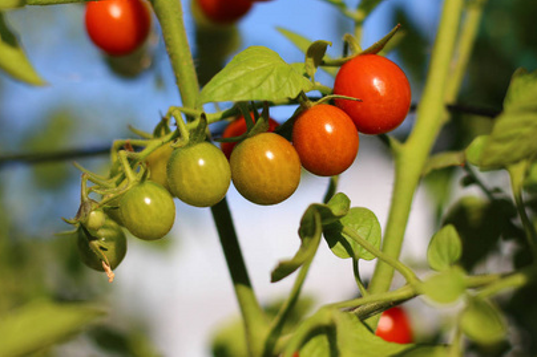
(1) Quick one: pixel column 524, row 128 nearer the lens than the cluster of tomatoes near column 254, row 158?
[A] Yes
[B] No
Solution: A
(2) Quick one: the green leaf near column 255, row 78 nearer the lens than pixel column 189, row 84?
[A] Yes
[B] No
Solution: A
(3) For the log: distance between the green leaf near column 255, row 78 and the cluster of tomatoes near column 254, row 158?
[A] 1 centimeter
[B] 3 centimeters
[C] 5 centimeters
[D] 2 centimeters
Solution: B
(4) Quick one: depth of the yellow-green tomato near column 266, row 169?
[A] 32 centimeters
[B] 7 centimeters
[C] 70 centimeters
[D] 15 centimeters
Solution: A
